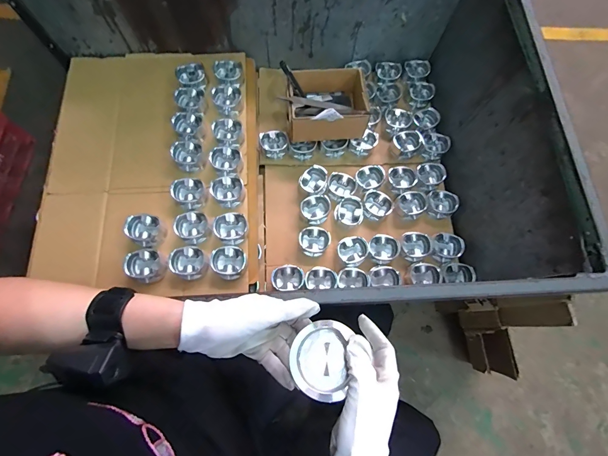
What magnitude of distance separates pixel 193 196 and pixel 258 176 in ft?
0.60

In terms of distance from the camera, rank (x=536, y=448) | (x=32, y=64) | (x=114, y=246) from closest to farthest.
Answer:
(x=114, y=246) → (x=536, y=448) → (x=32, y=64)

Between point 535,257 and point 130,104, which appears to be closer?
point 535,257

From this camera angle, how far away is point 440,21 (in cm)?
81.8

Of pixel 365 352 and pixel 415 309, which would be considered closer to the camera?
pixel 365 352

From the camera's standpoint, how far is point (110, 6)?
74.5cm

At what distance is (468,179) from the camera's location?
0.76 metres

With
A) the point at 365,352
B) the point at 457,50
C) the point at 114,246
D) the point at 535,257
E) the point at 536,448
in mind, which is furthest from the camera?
the point at 536,448

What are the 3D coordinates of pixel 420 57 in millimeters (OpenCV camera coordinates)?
(345, -505, 920)

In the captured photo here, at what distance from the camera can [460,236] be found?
0.79 m

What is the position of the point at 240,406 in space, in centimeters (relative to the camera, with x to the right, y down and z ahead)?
(-9.0, 25.4, 44.3)

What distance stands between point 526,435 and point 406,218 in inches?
32.49

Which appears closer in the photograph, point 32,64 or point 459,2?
point 459,2

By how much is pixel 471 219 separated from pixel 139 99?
3.012 ft

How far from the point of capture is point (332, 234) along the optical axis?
80.1cm

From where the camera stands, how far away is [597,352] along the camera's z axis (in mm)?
1034

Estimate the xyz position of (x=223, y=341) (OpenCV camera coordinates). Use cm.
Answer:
(-7.9, 11.1, 30.3)

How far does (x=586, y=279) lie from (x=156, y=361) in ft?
1.93

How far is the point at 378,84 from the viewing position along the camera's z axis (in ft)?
3.02

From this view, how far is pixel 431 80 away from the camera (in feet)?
2.99

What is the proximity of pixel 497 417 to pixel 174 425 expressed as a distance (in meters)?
1.05

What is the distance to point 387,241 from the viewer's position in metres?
0.79

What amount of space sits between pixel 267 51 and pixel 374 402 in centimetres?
92.1
